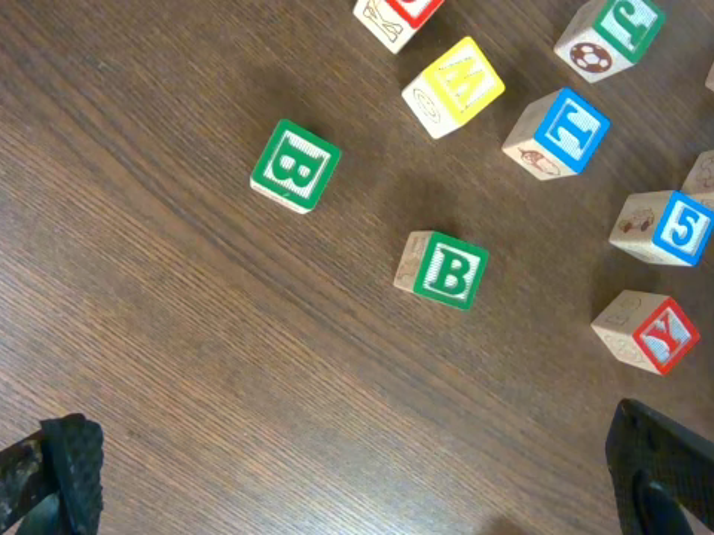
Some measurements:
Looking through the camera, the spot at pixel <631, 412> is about 88 mm away.
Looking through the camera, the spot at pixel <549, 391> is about 270 mm away.
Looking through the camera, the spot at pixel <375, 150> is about 242 mm away.
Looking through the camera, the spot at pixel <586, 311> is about 272 mm away.
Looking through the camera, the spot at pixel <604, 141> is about 268 mm away.
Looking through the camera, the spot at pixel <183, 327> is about 228 mm away.
